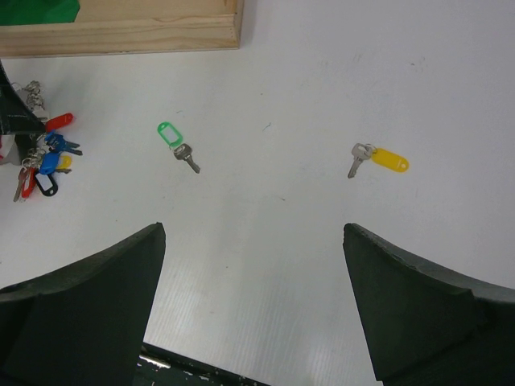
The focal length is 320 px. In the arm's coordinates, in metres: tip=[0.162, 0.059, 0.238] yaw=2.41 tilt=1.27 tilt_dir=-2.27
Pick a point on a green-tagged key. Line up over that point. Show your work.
Green-tagged key: at (169, 133)
Going straight down, the gripper lands at: (278, 282)
Error right in the image ≈ -0.151 m
Error up in the image ≈ 0.211 m
Image right, in the arm's axes = (cos(yaw), sin(yaw)) = (cos(2.41), sin(2.41)) = (-0.744, 0.668)
Image up, in the arm's axes = (-sin(yaw), cos(yaw)) = (-0.668, -0.744)
Move = error right × image right + error up × image up = -0.151 × (-0.744, 0.668) + 0.211 × (-0.668, -0.744) = (-0.029, -0.258) m
Goal = tip + move = (0.162, 0.059) + (-0.029, -0.258) = (0.133, -0.199) m
Distance to move = √((-0.029)² + (-0.258)²) = 0.260 m
Lined up before the move (within 0.02 m)? 0.260 ≥ 0.02, so no
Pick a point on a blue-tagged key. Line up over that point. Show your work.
Blue-tagged key: at (51, 160)
Going straight down, the gripper lands at: (278, 282)
Error right in the image ≈ -0.321 m
Error up in the image ≈ 0.174 m
Image right, in the arm's axes = (cos(yaw), sin(yaw)) = (cos(2.41), sin(2.41)) = (-0.744, 0.668)
Image up, in the arm's axes = (-sin(yaw), cos(yaw)) = (-0.668, -0.744)
Move = error right × image right + error up × image up = -0.321 × (-0.744, 0.668) + 0.174 × (-0.668, -0.744) = (0.123, -0.344) m
Goal = tip + move = (0.162, 0.059) + (0.123, -0.344) = (0.285, -0.285) m
Distance to move = √(0.123² + (-0.344)²) = 0.365 m
Lined up before the move (within 0.02 m)? 0.365 ≥ 0.02, so no
